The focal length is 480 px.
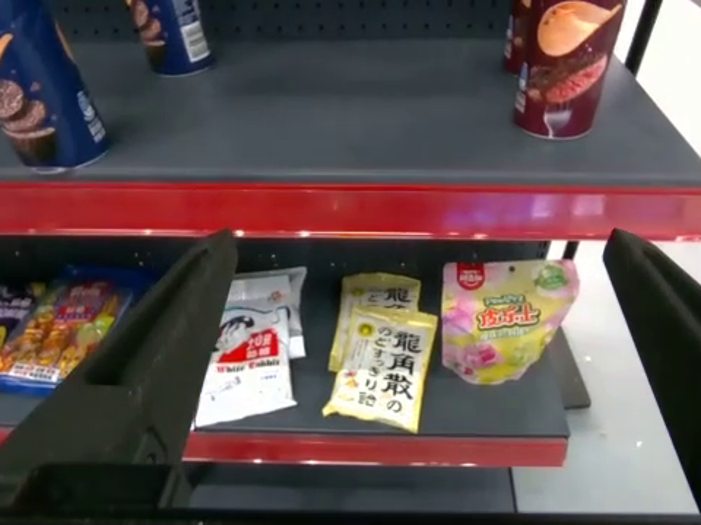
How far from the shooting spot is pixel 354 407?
2.190 feet

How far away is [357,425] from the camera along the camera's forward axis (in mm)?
665

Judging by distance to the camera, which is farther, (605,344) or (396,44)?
(605,344)

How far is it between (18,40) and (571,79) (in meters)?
0.378

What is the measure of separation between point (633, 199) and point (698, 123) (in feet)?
8.536

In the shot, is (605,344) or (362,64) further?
(605,344)

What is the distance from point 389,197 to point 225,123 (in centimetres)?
17.2

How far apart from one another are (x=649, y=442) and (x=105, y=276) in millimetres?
1339

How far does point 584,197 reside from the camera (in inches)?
13.51

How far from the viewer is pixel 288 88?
0.479 metres

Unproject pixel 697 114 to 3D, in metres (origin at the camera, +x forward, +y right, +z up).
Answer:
(2.368, 1.804, 0.772)

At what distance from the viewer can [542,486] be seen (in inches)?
45.17

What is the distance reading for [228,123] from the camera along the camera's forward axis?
16.76 inches

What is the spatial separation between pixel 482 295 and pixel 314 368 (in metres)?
0.283

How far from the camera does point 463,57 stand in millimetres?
521

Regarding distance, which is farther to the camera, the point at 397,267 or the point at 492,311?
the point at 397,267

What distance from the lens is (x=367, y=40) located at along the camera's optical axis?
571mm

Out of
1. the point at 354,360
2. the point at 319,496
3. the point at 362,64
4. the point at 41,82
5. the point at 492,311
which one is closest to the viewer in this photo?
the point at 41,82

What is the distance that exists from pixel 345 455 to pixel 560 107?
0.529 meters

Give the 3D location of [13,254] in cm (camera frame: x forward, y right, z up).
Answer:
(89.5, -60.1, 1.4)

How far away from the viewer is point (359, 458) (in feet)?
2.208

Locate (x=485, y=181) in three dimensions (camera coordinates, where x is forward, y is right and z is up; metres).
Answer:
(0.346, 0.099, 0.059)

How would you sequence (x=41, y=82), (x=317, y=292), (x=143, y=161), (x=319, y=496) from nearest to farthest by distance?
(x=41, y=82), (x=143, y=161), (x=317, y=292), (x=319, y=496)
